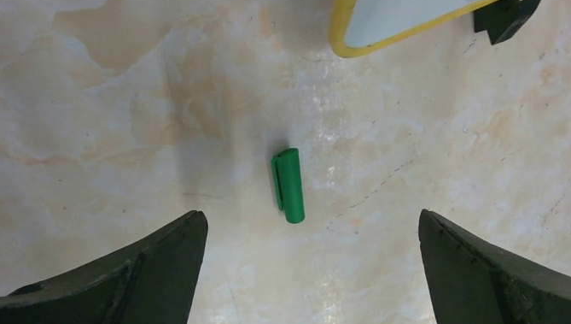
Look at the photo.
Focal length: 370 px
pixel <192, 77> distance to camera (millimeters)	175
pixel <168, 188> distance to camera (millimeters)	188
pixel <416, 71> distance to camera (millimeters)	208
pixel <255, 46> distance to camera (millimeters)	178
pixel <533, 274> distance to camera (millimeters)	84
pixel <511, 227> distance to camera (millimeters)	277
